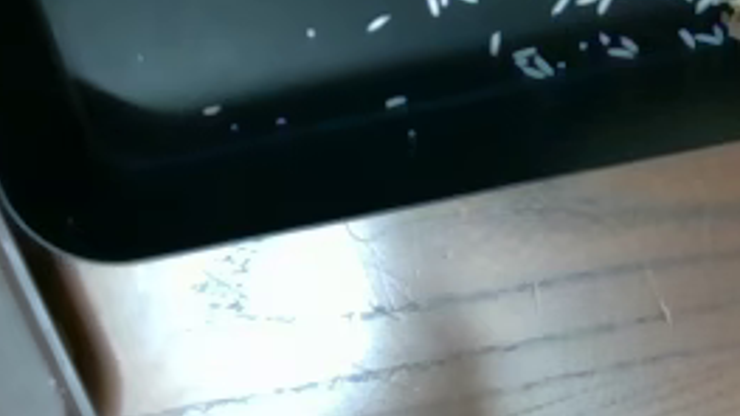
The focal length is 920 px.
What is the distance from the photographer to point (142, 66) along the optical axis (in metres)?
0.24

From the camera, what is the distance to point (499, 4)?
237 mm

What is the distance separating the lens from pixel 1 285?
26.9 cm

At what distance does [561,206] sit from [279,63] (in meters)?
0.09

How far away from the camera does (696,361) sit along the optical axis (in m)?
0.29

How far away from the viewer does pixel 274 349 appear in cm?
28.7

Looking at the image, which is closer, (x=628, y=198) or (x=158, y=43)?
(x=158, y=43)

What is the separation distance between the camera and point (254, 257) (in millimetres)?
271

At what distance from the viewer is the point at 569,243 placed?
0.27 metres

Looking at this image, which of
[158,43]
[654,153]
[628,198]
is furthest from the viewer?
[628,198]

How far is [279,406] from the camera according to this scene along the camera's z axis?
296 millimetres

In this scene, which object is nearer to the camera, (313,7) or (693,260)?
(313,7)

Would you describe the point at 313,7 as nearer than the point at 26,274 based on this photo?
Yes

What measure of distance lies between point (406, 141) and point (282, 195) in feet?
0.12

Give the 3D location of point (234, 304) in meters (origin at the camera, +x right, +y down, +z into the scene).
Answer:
(-0.041, 0.030, 0.279)

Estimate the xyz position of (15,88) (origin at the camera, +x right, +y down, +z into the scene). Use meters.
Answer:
(-0.089, -0.030, 0.227)

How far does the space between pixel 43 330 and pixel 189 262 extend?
48 mm

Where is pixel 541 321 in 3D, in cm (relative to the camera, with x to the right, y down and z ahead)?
(5.3, 3.6, 28.4)

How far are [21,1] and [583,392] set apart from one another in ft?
0.67

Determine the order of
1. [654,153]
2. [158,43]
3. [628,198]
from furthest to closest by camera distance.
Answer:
1. [628,198]
2. [158,43]
3. [654,153]

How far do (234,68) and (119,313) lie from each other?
0.289ft

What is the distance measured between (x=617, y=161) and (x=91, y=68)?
13.7cm

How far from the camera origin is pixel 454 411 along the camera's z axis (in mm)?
299
